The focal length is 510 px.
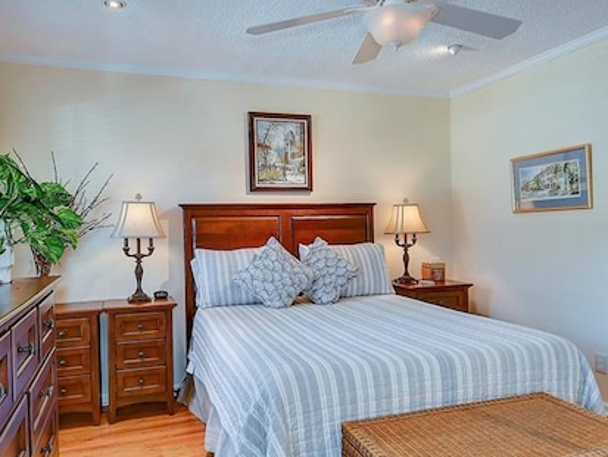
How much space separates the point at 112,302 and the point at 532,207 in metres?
3.19

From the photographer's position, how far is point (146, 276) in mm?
3853

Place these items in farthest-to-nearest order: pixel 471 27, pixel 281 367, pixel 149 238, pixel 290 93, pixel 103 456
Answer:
pixel 290 93
pixel 149 238
pixel 103 456
pixel 471 27
pixel 281 367

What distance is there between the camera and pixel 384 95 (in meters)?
4.55

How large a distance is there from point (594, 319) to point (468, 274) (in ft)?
4.26

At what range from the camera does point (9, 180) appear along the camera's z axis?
1.66m

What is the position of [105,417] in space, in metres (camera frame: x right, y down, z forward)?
(-1.34, 1.28, 3.46)

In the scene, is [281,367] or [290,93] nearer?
[281,367]

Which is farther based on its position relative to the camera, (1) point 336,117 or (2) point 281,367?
(1) point 336,117

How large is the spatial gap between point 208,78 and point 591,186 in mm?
2898

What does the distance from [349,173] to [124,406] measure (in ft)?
8.34

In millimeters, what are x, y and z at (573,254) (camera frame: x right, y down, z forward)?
(1901, 182, 3559)

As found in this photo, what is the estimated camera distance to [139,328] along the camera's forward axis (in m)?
3.45

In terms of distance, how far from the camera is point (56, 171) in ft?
12.0

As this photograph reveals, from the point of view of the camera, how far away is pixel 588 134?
3.41 m

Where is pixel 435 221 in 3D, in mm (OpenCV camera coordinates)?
(1234, -62, 4761)

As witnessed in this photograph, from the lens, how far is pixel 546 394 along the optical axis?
218 cm

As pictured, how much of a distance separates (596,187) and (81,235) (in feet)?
11.8

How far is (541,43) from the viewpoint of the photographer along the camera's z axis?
136 inches

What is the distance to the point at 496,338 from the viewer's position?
2.37 metres

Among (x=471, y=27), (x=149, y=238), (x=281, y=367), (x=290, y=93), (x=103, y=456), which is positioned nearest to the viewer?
(x=281, y=367)

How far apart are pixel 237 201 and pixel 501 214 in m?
2.19

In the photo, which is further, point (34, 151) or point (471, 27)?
point (34, 151)
